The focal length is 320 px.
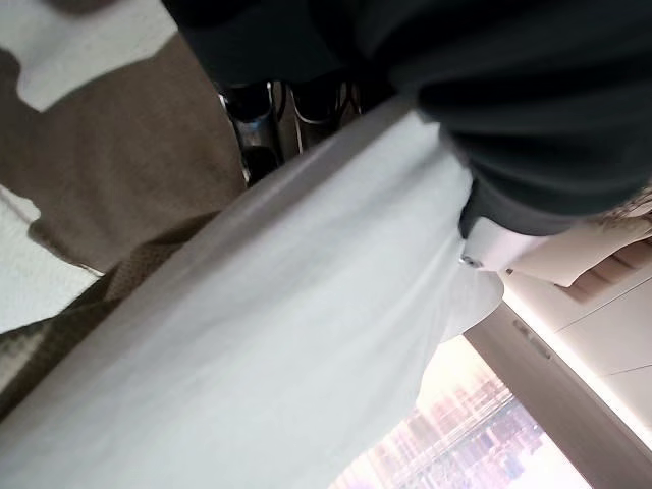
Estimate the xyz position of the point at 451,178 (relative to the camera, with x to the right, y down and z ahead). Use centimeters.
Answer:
(3.6, -2.5, 9.7)

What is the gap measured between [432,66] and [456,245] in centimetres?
6.6

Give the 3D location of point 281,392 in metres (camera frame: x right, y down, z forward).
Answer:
(-0.016, 0.041, 0.102)

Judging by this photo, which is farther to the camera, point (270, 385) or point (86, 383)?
point (270, 385)

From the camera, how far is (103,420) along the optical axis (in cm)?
7.1

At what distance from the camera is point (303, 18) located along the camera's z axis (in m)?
0.07

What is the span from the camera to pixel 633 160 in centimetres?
6.1

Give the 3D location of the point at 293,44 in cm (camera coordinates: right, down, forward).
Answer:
(-0.9, -5.0, 7.4)

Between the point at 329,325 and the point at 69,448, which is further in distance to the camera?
the point at 329,325

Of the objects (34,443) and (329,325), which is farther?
(329,325)

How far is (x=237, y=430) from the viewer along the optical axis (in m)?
0.10

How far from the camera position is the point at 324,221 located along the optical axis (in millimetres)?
85

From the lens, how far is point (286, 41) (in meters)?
0.07

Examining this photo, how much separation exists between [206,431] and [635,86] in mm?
118

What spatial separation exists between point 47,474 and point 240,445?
4.8cm

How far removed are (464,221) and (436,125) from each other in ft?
0.12

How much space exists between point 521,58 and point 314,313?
0.07 m

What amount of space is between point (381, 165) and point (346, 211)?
1.5 cm

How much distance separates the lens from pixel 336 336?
0.10 metres

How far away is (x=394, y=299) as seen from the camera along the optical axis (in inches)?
4.43

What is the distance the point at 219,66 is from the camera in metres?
0.08
